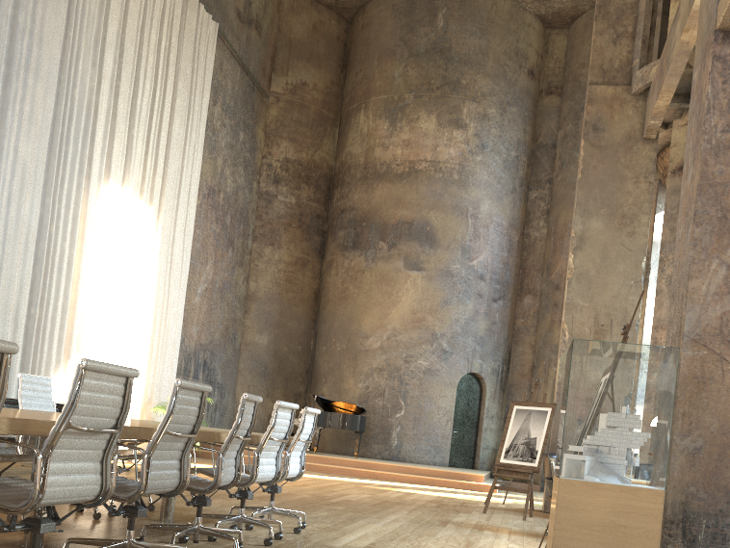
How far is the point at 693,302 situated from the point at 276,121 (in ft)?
55.9

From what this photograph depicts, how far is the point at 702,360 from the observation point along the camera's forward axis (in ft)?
18.7

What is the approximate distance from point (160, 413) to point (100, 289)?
333cm

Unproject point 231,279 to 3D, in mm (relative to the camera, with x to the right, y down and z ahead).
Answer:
(-3090, 147, 19822)

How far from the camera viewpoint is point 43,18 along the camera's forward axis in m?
12.0

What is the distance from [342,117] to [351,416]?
834 centimetres

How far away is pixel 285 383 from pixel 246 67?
7389mm

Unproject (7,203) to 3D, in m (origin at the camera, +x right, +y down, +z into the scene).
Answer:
(-4.64, -0.89, 11.23)

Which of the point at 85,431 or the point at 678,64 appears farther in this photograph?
the point at 678,64

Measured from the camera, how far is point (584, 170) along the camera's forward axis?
43.3 ft

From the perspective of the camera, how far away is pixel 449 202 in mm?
20310

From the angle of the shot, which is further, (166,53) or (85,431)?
(166,53)

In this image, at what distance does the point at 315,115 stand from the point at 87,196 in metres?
10.1

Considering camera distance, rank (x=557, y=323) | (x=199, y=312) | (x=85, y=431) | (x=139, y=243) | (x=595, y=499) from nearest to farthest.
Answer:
(x=85, y=431) < (x=595, y=499) < (x=139, y=243) < (x=199, y=312) < (x=557, y=323)

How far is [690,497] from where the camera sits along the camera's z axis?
551 cm

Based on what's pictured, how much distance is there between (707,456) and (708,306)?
101cm

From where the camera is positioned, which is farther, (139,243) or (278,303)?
(278,303)

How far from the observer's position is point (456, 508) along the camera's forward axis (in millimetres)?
11060

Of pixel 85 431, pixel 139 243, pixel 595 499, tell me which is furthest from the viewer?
pixel 139 243

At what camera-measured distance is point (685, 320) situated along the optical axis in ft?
18.9

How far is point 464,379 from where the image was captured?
20.0 m

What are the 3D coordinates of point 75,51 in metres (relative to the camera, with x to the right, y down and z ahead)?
(-4.12, -3.12, 12.69)

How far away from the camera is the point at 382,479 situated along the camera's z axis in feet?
54.7
